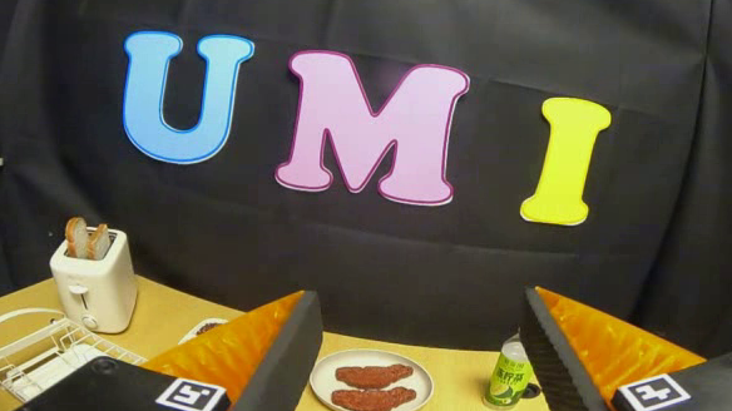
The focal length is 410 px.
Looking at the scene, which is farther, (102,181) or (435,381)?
(102,181)

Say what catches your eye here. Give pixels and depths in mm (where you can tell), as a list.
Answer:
- white toaster (94, 280): 571 mm
- plate (371, 385): 612 mm
- green can (509, 374): 534 mm
- white wire rack (36, 352)

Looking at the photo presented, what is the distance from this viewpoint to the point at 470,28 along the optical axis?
0.714 metres

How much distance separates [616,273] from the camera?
85.4cm

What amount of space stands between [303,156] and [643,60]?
2.563 feet

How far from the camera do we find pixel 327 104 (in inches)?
30.29

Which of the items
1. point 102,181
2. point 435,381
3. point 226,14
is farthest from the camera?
point 102,181

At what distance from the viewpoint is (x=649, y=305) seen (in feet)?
2.842

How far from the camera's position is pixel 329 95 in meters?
0.764

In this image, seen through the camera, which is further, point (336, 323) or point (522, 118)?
point (336, 323)

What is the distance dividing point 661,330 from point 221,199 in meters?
1.109

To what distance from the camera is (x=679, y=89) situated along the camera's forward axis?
716 millimetres

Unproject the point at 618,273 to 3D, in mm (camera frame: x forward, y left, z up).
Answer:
(855, -594, -220)

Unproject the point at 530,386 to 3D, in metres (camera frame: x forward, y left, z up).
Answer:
(0.621, -0.266, -0.382)

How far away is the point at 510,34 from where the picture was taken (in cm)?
71.2

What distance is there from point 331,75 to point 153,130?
1.403ft

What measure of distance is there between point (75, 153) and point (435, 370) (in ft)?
3.236

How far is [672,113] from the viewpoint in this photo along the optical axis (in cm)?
73.6
